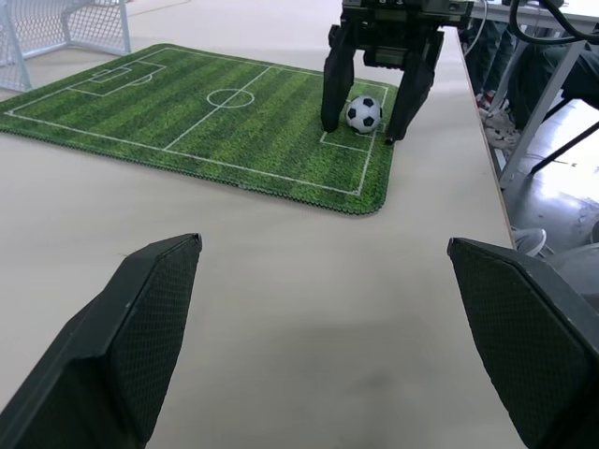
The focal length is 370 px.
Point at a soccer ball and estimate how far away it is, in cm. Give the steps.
Location: (365, 111)
Edge pixels: (351, 101), (377, 127)
Apparent span = √((377 − 351)² + (127 − 101)²) = 37 px
Real span ≈ 2.2 cm
Depth = focal length × real span ÷ apparent span = 370 × 2.2 ÷ 37 = 22.0 cm
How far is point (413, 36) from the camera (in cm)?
22.5
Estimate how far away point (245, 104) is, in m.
0.256
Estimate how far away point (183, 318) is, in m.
0.087
